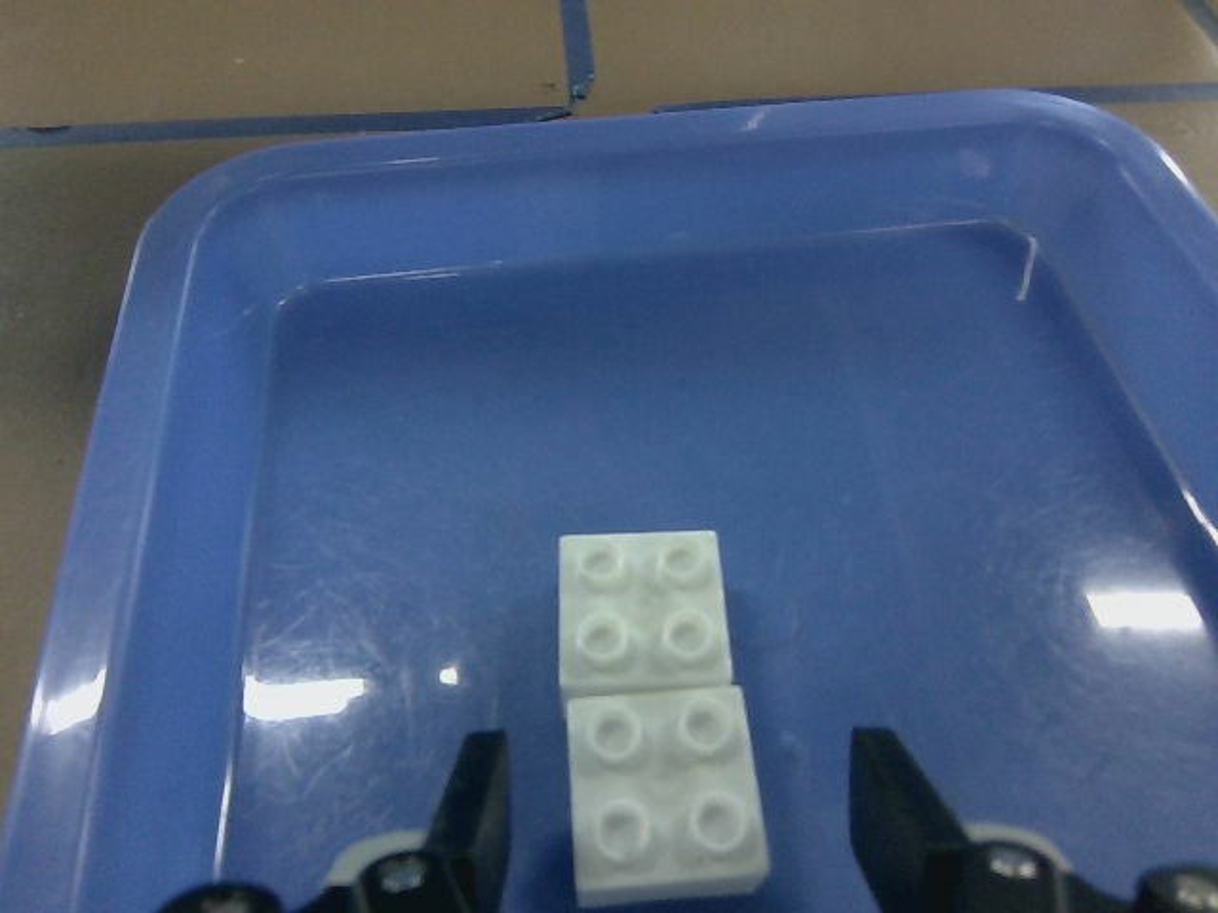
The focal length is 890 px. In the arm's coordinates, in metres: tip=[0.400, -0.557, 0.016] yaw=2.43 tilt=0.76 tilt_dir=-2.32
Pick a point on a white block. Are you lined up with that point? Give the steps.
White block: at (667, 803)
Spot straight below the gripper: (678, 775)
Offset right in the image ≈ -0.003 m
Offset up in the image ≈ -0.006 m
Image right, in the arm's axes = (cos(yaw), sin(yaw)) = (cos(2.43), sin(2.43)) = (-0.757, 0.653)
Image up, in the arm's axes = (-sin(yaw), cos(yaw)) = (-0.653, -0.757)
Move = offset right * image right + offset up * image up = -0.003 * (-0.757, 0.653) + (-0.006) * (-0.653, -0.757) = (0.006, 0.003) m
Target = tip + move = (0.400, -0.557) + (0.006, 0.003) = (0.406, -0.554) m
Distance to move = sqrt(0.006^2 + 0.003^2) = 0.007 m
Lined up (within 0.02 m)? 0.007 < 0.02, so yes
